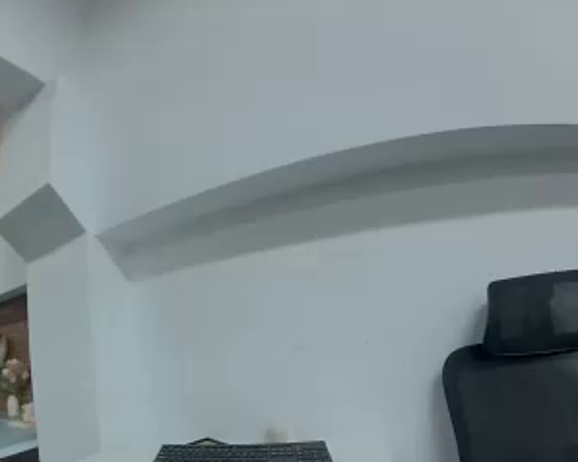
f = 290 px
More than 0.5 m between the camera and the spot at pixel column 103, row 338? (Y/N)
Y
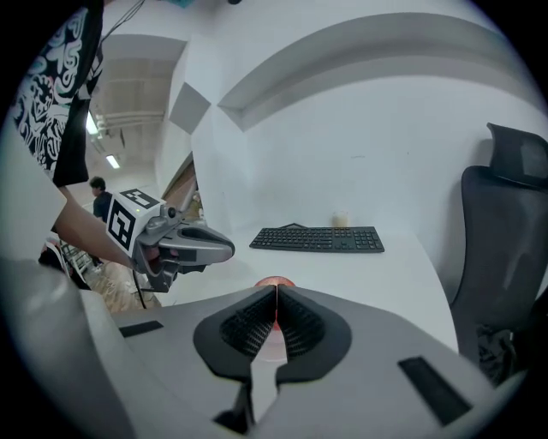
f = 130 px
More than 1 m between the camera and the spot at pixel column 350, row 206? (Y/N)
N
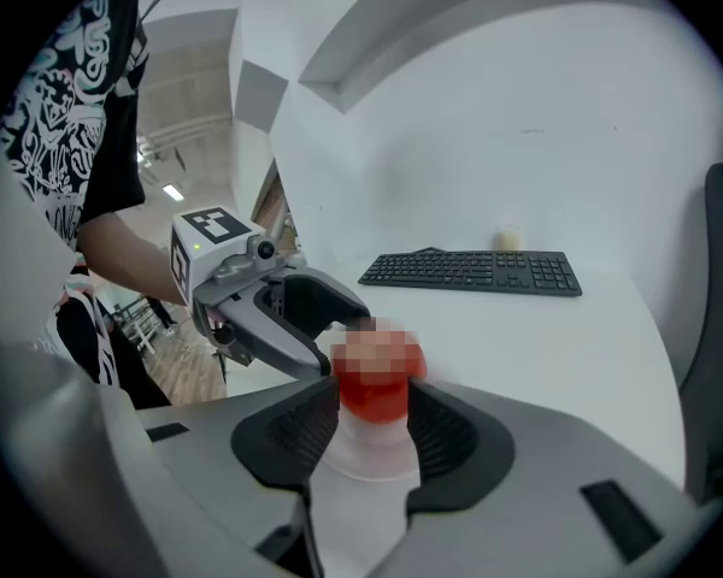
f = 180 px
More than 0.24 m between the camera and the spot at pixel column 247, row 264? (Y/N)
N
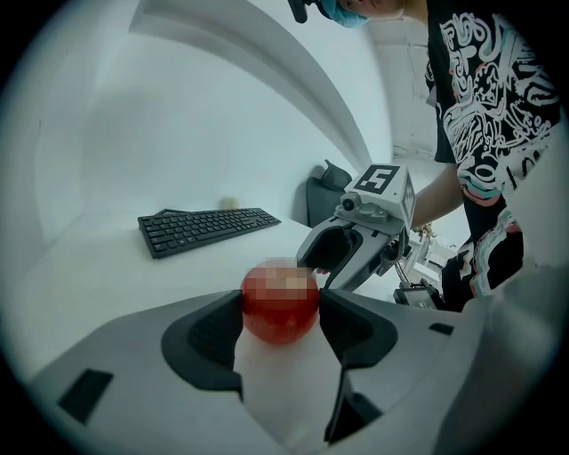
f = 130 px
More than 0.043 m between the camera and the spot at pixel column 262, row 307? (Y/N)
Y
